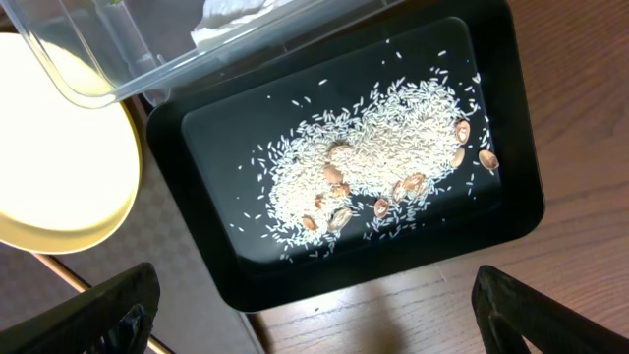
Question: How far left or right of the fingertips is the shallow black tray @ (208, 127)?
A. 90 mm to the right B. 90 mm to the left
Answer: B

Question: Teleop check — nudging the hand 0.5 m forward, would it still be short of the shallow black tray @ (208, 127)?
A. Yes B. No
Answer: B

